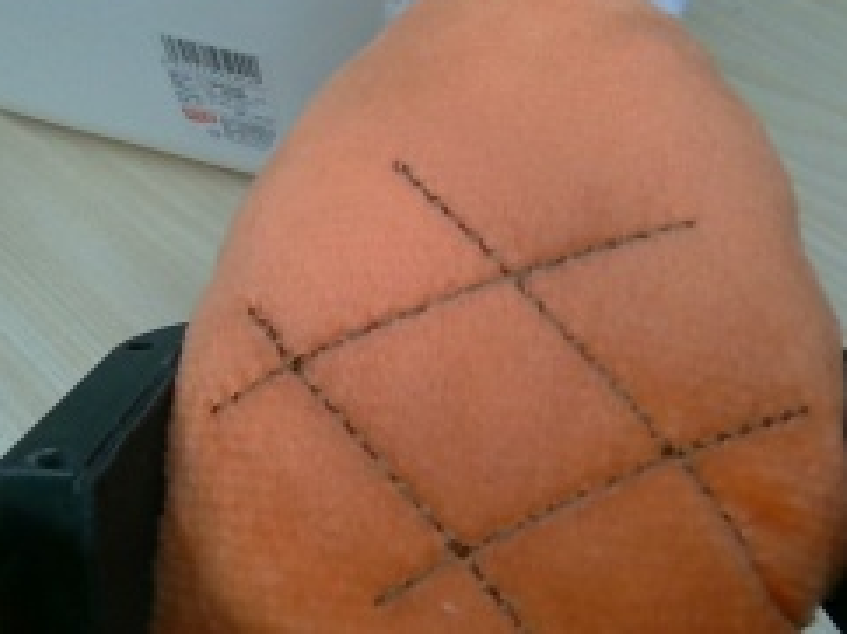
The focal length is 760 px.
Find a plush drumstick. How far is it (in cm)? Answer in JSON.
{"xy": [509, 530], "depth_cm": 6.4}
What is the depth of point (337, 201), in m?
0.07
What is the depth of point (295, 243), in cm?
7.2
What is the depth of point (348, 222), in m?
0.07
